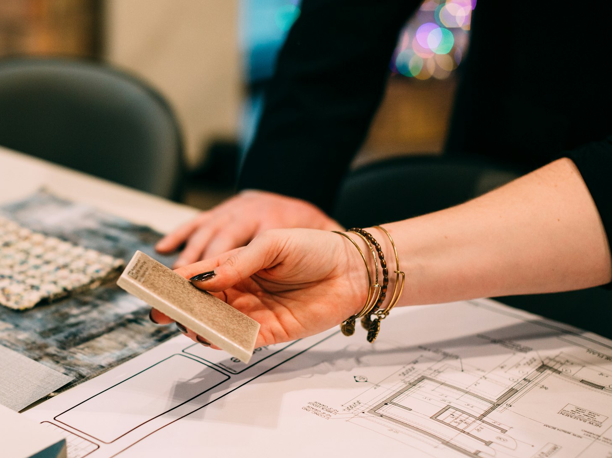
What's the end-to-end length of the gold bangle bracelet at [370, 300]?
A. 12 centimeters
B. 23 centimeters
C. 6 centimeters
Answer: C.
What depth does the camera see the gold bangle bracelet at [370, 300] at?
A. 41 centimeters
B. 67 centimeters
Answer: B.
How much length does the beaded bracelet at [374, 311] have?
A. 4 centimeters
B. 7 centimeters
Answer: B.
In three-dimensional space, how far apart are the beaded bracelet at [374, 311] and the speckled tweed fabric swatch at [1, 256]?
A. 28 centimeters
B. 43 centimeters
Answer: A.
